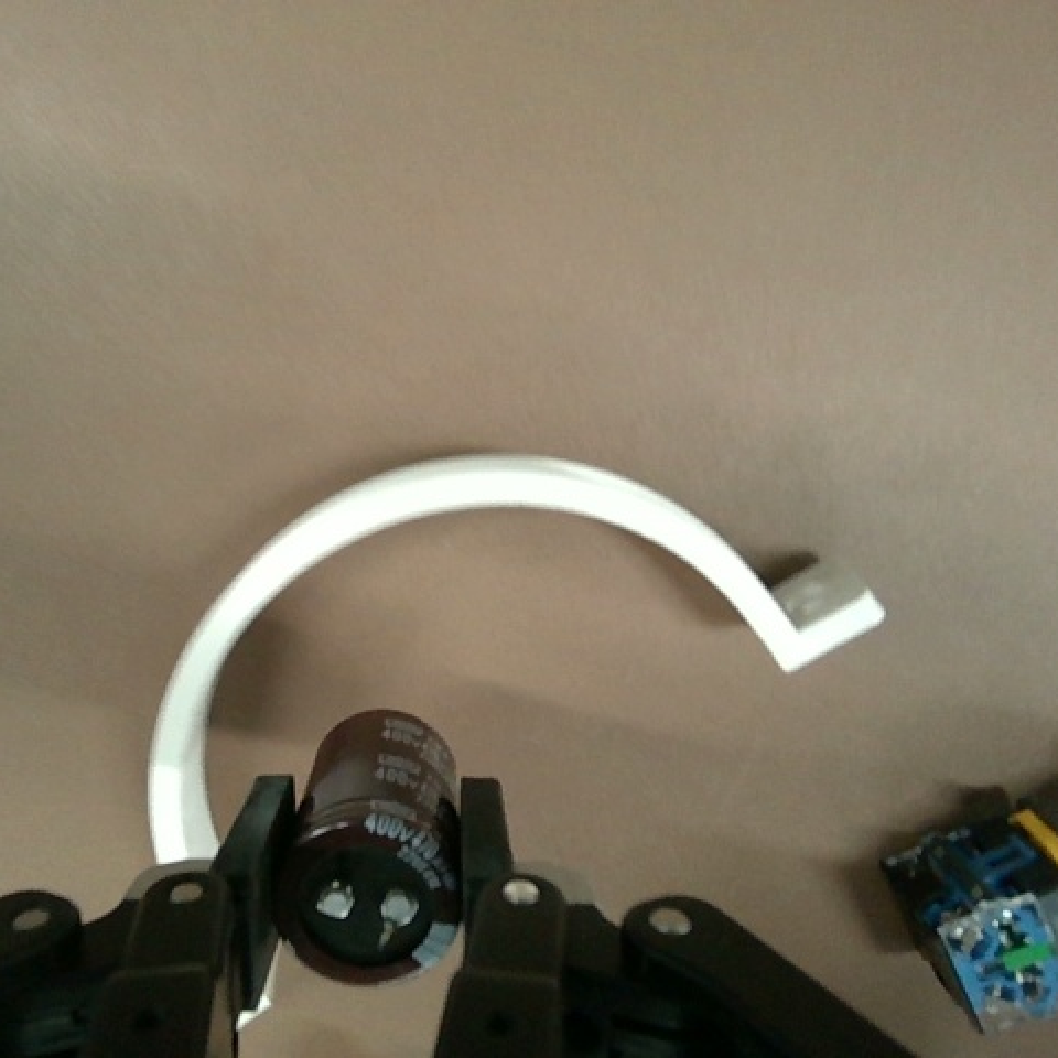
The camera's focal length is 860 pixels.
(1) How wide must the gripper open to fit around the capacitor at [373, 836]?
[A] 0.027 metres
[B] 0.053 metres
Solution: [A] 0.027 metres
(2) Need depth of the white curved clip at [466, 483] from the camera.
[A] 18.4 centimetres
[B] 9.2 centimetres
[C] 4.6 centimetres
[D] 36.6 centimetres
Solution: [A] 18.4 centimetres
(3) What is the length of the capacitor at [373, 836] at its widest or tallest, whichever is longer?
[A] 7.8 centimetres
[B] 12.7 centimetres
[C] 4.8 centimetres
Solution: [C] 4.8 centimetres
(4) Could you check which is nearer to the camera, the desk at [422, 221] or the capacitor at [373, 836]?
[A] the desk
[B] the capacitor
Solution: [B] the capacitor
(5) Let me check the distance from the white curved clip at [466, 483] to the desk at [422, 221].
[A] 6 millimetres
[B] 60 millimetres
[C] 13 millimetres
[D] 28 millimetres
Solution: [B] 60 millimetres
